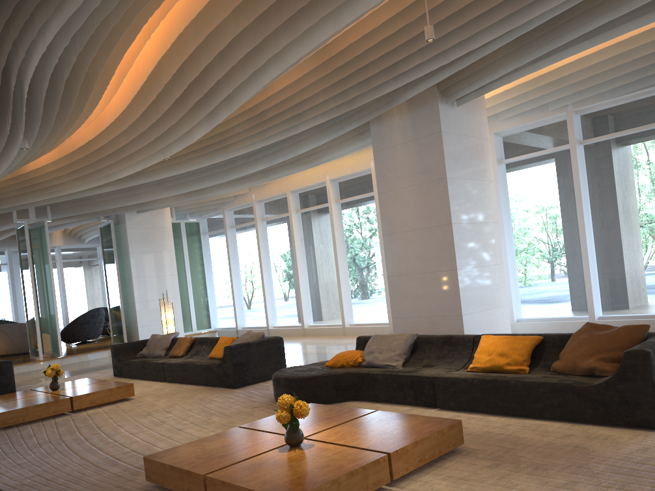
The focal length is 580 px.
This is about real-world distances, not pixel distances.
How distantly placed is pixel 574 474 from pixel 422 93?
585 centimetres

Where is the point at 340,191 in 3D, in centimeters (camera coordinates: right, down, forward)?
(30, -120, 1298)

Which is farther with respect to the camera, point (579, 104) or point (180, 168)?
point (180, 168)

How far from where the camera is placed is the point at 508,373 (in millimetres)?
5043

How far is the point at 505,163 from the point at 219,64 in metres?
5.59

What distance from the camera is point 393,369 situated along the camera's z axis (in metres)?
5.84

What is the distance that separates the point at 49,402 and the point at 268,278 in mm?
8203

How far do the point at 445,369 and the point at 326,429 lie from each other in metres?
1.81

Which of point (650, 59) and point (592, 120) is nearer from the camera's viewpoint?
point (650, 59)

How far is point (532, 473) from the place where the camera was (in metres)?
3.40

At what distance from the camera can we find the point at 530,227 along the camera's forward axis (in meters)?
9.76

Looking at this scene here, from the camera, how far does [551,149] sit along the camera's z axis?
9.38 metres

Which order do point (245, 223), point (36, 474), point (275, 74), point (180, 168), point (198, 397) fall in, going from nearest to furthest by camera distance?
point (36, 474) < point (275, 74) < point (198, 397) < point (180, 168) < point (245, 223)

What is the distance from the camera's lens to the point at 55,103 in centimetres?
712

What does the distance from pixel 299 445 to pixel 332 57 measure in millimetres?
4890

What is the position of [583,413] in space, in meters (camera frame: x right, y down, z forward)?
(1.92, 1.27, 4.22)

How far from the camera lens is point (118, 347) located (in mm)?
10155

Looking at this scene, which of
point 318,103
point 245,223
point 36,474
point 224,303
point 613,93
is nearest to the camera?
point 36,474

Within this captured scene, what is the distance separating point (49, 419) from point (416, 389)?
14.8 feet

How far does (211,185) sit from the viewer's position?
43.0ft

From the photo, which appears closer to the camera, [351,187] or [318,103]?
[318,103]

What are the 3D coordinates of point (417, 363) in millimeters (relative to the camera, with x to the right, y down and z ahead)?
(943, 1248, 5994)

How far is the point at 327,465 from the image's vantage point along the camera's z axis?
11.0 ft
